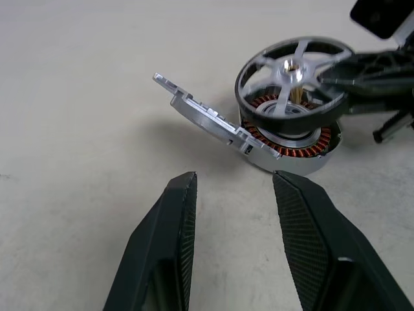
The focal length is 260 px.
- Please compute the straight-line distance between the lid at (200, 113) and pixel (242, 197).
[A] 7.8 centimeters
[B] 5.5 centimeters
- A
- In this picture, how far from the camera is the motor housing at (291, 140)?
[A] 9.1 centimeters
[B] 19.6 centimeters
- B
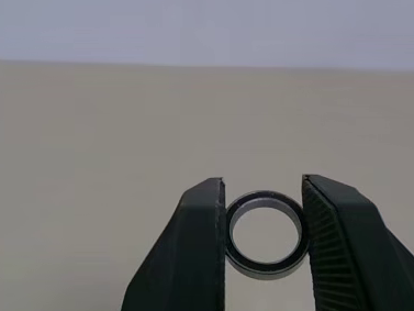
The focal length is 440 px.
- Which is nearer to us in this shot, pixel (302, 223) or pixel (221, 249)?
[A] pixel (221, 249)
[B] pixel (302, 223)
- A
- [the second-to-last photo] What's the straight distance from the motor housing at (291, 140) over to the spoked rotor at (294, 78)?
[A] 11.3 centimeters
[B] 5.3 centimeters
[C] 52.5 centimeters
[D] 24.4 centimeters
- B
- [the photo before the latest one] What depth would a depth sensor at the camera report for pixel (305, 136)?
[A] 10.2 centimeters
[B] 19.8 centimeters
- B
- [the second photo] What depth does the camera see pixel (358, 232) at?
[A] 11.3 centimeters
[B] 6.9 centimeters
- B
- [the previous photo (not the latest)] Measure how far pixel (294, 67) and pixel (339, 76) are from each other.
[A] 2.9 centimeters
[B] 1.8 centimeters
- A
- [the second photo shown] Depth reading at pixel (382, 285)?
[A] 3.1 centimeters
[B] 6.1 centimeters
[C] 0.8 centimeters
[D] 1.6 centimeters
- B
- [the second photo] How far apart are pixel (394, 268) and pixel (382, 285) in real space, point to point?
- 0.4 centimeters
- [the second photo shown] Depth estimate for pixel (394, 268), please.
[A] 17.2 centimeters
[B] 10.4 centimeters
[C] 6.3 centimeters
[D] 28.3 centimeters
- C
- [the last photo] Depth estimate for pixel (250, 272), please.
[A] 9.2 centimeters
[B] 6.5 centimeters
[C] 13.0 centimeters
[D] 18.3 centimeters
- A
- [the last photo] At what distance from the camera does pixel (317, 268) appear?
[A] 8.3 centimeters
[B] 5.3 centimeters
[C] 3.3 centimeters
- A
